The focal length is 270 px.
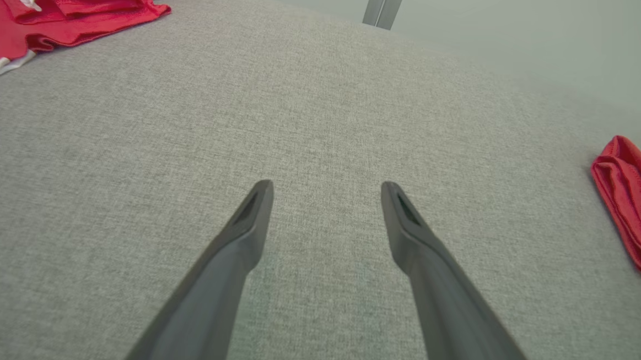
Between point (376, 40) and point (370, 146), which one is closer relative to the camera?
point (370, 146)

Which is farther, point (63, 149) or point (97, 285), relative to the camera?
point (63, 149)

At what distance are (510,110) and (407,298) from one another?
0.784ft

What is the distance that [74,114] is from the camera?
15.5cm

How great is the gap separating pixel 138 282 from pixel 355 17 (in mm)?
703

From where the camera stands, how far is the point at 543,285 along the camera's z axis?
154 mm

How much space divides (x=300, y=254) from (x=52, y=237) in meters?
0.113

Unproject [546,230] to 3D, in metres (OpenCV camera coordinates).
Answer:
(0.151, 0.034, 0.176)

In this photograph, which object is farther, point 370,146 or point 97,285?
point 370,146

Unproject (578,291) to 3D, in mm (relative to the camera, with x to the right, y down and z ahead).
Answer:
(156, 67, 156)

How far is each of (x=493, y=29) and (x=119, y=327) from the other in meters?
0.841

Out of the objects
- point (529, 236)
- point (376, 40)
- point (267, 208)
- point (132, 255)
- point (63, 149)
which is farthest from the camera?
point (376, 40)

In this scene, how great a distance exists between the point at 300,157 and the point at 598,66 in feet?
3.091

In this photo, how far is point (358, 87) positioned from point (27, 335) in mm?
243

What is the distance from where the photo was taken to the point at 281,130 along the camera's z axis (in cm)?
18.0

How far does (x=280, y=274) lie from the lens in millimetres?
128

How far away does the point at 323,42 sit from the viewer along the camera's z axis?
0.277m

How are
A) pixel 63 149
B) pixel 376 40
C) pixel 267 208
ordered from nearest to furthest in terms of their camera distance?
1. pixel 267 208
2. pixel 63 149
3. pixel 376 40

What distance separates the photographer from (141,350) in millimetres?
53

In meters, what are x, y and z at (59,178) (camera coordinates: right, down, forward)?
(-0.133, -0.001, 0.131)

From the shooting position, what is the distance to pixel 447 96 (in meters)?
0.255

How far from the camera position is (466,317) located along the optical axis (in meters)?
0.057

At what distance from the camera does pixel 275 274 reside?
0.420ft
